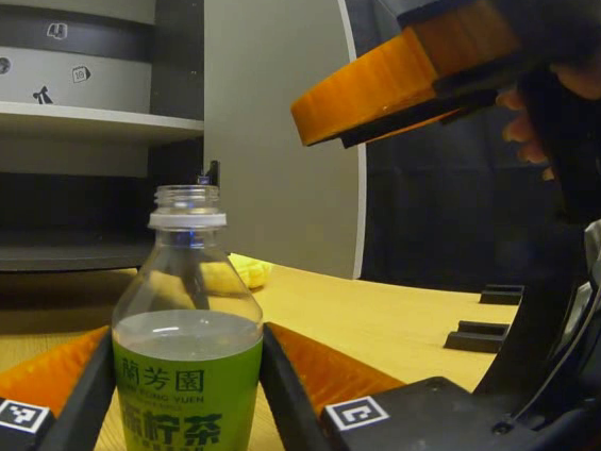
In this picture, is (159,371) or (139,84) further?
(139,84)

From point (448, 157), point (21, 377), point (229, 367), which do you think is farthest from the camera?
point (448, 157)

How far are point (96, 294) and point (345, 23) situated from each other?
612mm

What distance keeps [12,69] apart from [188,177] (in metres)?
0.45

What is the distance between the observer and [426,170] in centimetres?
108.2

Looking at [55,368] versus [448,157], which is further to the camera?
[448,157]

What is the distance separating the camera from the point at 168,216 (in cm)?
11.7

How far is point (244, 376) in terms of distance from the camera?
11.9cm

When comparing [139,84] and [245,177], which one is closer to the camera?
[245,177]

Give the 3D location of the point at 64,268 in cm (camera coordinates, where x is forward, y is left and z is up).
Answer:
(33.9, 27.7, -7.2)

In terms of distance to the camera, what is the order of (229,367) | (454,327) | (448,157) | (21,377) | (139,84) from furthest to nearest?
(448,157)
(139,84)
(454,327)
(229,367)
(21,377)

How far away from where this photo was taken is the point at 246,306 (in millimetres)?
127

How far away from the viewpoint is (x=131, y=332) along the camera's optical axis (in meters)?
0.11

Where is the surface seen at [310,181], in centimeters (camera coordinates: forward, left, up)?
(34.6, -1.0, 5.0)

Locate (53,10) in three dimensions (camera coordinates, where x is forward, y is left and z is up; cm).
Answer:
(43.6, 49.0, 51.7)

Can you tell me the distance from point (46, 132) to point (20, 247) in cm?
21.8

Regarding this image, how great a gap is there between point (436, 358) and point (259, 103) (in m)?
0.45

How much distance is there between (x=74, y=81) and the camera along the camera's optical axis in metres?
0.52

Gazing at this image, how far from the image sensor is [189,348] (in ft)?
0.35

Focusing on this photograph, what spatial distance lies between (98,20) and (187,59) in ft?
0.95

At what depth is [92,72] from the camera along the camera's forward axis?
0.54 meters

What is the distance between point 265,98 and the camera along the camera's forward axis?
37.4 cm

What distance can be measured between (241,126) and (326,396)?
0.38 meters
